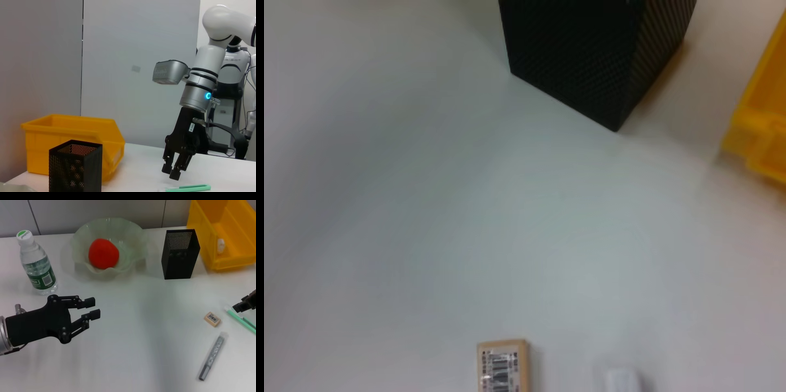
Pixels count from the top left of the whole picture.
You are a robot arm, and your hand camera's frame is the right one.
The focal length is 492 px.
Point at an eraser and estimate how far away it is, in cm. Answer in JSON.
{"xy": [502, 368], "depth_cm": 21.5}
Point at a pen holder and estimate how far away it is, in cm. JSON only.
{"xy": [598, 49], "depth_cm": 21.1}
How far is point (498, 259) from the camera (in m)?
0.244
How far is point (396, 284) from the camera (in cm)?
24.3
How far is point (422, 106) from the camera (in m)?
0.277
